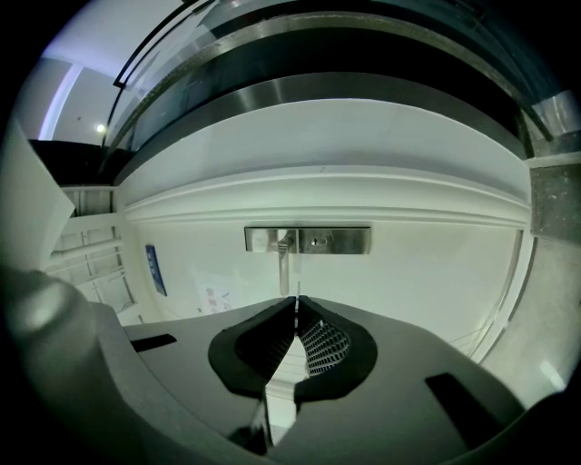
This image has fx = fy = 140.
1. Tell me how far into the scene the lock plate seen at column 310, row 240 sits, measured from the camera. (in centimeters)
33.2 centimetres
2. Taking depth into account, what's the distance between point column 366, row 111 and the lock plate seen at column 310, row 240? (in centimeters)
33.1 centimetres
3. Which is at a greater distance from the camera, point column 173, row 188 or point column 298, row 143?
Point column 173, row 188
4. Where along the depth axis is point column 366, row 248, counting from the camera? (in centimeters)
30.8 centimetres
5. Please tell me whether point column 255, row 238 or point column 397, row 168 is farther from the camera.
Point column 255, row 238
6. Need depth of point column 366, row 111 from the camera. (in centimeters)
22.5 centimetres
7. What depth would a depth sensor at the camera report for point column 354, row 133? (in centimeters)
24.1 centimetres
